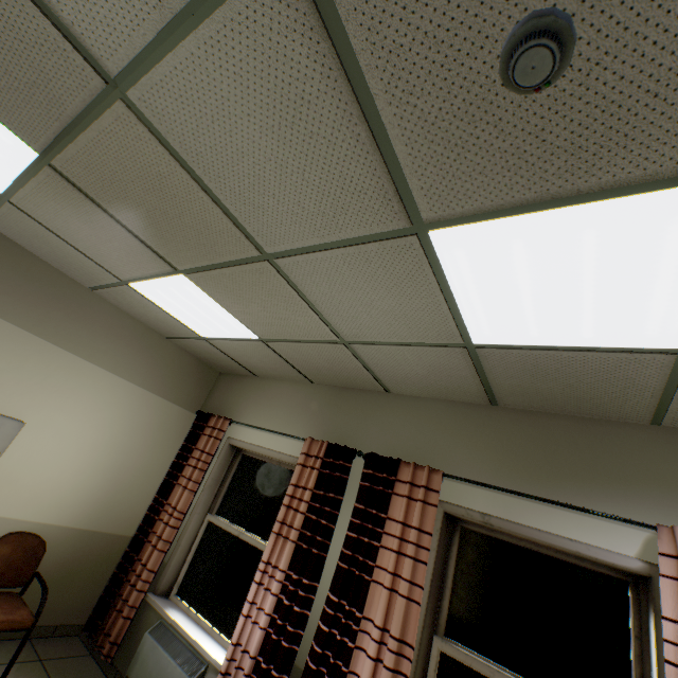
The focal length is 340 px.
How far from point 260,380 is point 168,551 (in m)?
2.15

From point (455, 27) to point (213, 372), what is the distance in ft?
16.1

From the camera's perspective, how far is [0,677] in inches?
111

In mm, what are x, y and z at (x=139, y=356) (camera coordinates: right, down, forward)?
(-2499, 219, 4242)

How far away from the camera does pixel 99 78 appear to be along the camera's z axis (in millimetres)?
1403

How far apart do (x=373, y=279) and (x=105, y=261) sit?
98.7 inches

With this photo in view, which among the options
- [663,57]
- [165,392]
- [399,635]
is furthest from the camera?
[165,392]

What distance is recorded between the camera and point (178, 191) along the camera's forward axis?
6.07 feet

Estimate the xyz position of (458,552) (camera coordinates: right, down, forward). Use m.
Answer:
(0.92, 1.65, 2.62)

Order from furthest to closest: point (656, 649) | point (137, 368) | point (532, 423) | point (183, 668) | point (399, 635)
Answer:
1. point (137, 368)
2. point (183, 668)
3. point (532, 423)
4. point (399, 635)
5. point (656, 649)

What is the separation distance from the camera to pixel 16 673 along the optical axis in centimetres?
295

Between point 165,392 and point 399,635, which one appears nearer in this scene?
point 399,635

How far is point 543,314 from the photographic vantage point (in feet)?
5.66

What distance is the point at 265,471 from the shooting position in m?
3.96

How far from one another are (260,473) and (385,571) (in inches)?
76.6

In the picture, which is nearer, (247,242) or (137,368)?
(247,242)

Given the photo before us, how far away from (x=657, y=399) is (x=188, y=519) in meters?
4.42

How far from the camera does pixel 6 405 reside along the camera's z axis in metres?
3.28

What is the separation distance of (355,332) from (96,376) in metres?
3.21

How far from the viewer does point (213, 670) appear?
9.42ft

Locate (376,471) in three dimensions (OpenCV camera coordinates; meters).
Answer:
(0.33, 1.17, 2.98)

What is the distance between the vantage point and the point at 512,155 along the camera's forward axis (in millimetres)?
1127

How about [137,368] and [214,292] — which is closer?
[214,292]
